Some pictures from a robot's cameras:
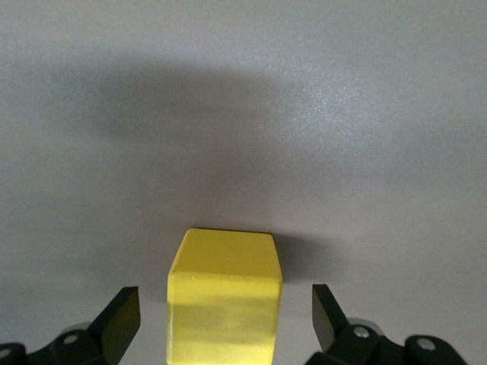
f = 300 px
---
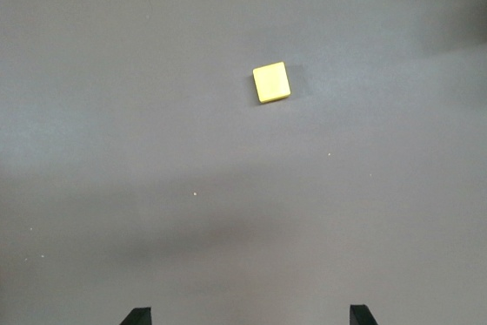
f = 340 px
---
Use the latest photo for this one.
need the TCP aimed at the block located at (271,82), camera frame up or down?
up
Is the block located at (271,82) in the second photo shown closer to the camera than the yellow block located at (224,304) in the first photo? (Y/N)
N
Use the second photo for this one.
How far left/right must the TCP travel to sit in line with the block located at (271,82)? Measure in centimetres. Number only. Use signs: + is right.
+1.2
